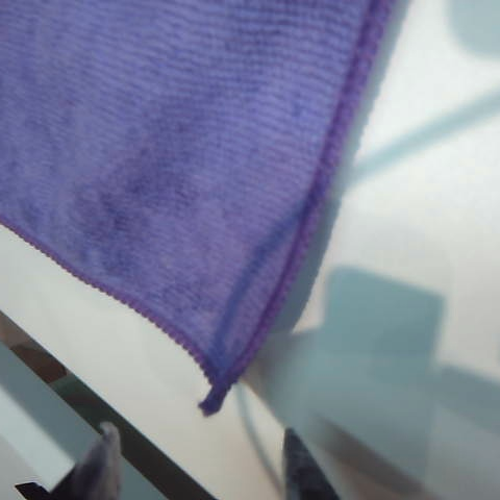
forward gripper travel left to the purple microfiber cloth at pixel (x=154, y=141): 5.2cm
lateral move to align with the purple microfiber cloth: Left: 1.5cm
